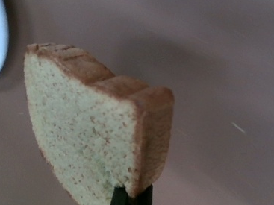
Q1. Please determine whether the point at (x=17, y=191) is closer to the camera than the slice at (x=92, y=133). Write 1 for yes and 0 for no.
A1. 0

Q2. For this photo, is the point at (x=118, y=201) or the point at (x=173, y=135) closer to the camera?
A2. the point at (x=118, y=201)

Q3. Is the point at (x=172, y=114) nearer than 9.8 cm to the camera or not? Write 1 for yes and 0 for no.
A3. 0

Q4. depth from camera for the point at (x=177, y=188)
A4. roughly 40.4 cm

Q5. The point at (x=17, y=48) further away than the point at (x=147, y=29)? Write 1 for yes and 0 for no.
A5. 1

